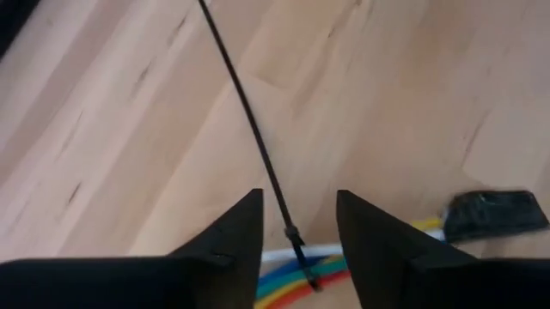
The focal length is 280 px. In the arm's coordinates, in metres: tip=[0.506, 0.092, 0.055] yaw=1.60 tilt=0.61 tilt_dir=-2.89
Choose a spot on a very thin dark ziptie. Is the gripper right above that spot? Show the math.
Very thin dark ziptie: pixel (290, 230)
Going straight down, the gripper lands at: (308, 211)
Error right in the picture ≈ -0.010 m
Error up in the picture ≈ -0.011 m
Picture right, in the arm's axes = (cos(yaw), sin(yaw)) = (cos(1.60), sin(1.60)) = (-0.029, 1.000)
Picture up, in the arm's axes = (-sin(yaw), cos(yaw)) = (-1.000, -0.029)
Move = error right · picture right + error up · picture up = -0.010 · (-0.029, 1.000) + (-0.011) · (-1.000, -0.029) = (0.011, -0.010) m
New position = tip + move = (0.506, 0.092) + (0.011, -0.010) = (0.517, 0.082) m
Length of the move = √(0.011² + (-0.010)²) = 0.015 m
Lined up (within 0.02 m)? 0.015 < 0.02, so yes
